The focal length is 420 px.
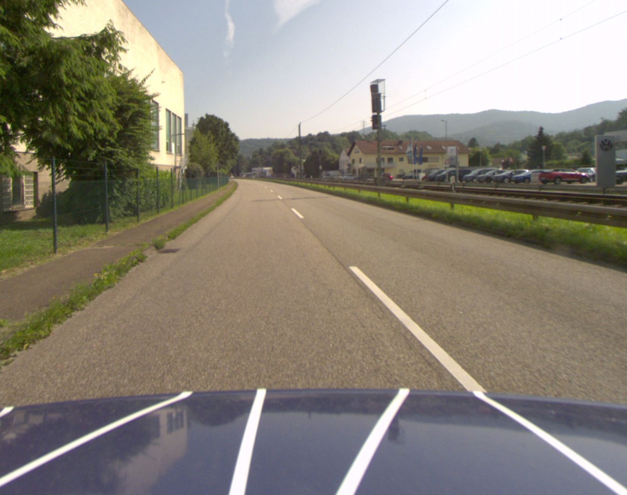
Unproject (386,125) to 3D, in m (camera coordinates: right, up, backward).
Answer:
(4.64, 8.02, -27.61)

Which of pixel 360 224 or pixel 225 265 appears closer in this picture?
pixel 225 265

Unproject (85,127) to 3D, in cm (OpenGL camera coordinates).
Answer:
(-539, 276, -902)

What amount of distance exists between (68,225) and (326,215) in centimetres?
897

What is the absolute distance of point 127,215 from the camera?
47.4 feet

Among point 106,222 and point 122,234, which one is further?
point 122,234

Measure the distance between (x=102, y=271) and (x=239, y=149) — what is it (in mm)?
61553

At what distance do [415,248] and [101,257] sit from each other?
6446 millimetres

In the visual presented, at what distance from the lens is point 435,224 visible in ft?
41.6

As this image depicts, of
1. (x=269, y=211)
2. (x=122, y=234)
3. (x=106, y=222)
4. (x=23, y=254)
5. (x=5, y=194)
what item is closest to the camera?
(x=23, y=254)

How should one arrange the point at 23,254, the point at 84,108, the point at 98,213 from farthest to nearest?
1. the point at 98,213
2. the point at 84,108
3. the point at 23,254

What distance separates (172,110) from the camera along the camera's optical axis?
36.1 metres

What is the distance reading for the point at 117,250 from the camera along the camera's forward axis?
8.99 m

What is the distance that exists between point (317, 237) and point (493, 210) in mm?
4425

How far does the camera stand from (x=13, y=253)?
766cm

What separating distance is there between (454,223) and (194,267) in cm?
743

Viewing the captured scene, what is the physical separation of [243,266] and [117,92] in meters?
7.51

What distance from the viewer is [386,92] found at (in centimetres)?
2716

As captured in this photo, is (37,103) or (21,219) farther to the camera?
(21,219)

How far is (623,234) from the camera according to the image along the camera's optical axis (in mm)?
7409

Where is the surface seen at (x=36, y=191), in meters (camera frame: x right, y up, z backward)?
(-10.66, 2.07, -14.82)

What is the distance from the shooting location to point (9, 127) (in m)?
7.25

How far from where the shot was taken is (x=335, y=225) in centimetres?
1300
